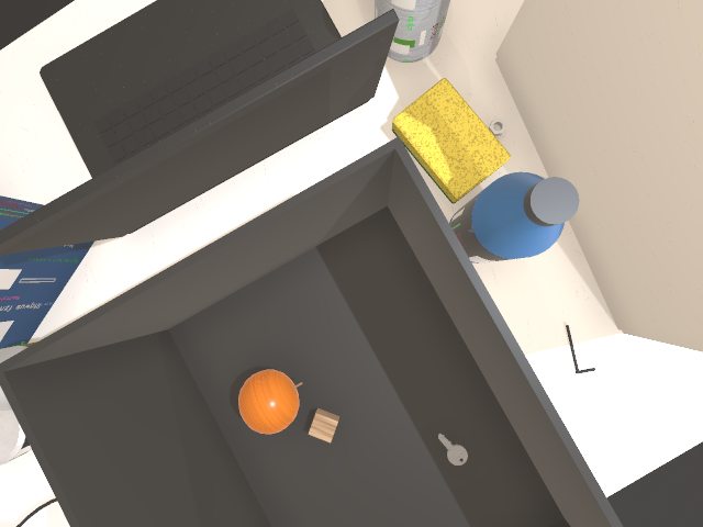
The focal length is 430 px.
Q: Give the depth of the key at pixel column 454, row 451 relative to the camera. In meters, please.
A: Looks like 0.465 m.
Q: What's the z-distance of the sponge at pixel column 449, row 141 from the camera? In meters, please.
A: 0.449 m, roughly.
Q: For this image, is the bottle at pixel column 514, row 217 less than 0.4 m away from the camera? (yes/no)
A: yes
Q: How far does the block at pixel column 323, row 425 lie from the point of view of this shot? In meters, please.
A: Roughly 0.460 m.
Q: Checking: how far is the surface at column 498, row 342 from my camera right now? In meters, please.
A: Depth: 0.280 m.
Q: Give the depth of the surface at column 21, row 313 relative to the camera. In meters, please.
A: Close to 0.464 m.
Q: The surface at column 532, row 493: more than 1 m from the lens or not? (yes/no)
A: no
Q: What's the depth of the surface at column 326, row 23 in this frame? In meters, please.
A: Around 0.481 m.
